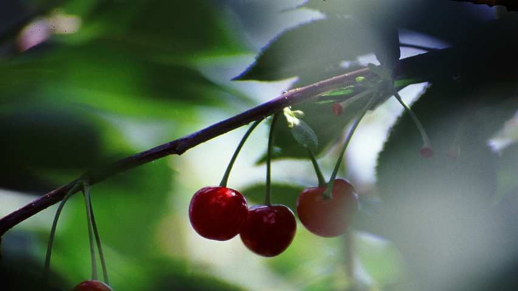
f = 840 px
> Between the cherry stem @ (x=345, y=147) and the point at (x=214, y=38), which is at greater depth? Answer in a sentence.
Of the cherry stem @ (x=345, y=147) and the point at (x=214, y=38), the one farther from the camera is the point at (x=214, y=38).
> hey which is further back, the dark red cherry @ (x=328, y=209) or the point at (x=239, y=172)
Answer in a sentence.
Out of the dark red cherry @ (x=328, y=209) and the point at (x=239, y=172), the one further from the camera is the point at (x=239, y=172).
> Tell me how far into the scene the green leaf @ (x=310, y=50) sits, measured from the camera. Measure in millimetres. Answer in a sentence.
From the viewpoint of this photo, the green leaf @ (x=310, y=50) is 287 millimetres away.
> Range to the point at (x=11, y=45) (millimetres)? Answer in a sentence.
The photo places the point at (x=11, y=45) at a depth of 388 millimetres.
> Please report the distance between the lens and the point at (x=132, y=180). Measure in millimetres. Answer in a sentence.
The distance between the camera and the point at (x=132, y=180) comes out to 385 millimetres.
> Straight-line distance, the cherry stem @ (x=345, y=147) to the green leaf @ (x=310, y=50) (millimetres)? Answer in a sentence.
distance from the cherry stem @ (x=345, y=147) to the green leaf @ (x=310, y=50) is roughly 43 millimetres
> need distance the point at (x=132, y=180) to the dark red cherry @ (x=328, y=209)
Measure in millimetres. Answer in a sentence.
The real-world distance between the point at (x=132, y=180) and the dark red cherry @ (x=328, y=209) is approximately 138 millimetres.
